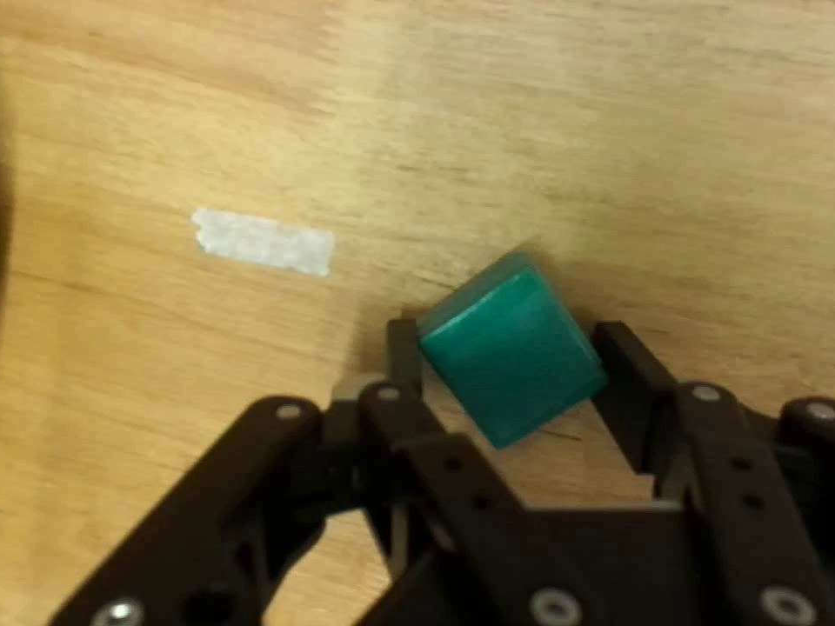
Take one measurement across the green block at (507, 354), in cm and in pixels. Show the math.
Real span ~ 3.4 cm
Opposite edges: (453, 394), (568, 311)
Apparent span = sqrt((568 - 453)**2 + (394 - 311)**2) = 142 px
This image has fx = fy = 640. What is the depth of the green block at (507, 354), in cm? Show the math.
Depth = focal length * real span / apparent span = 640 * 3.4 / 142 = 15.3 cm
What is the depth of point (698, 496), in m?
0.092
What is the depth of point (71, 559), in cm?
22.0
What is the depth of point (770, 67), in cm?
14.9
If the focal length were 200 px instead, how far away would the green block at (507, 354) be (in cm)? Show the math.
Depth = focal length * real span / apparent span = 200 * 3.4 / 142 = 4.8 cm
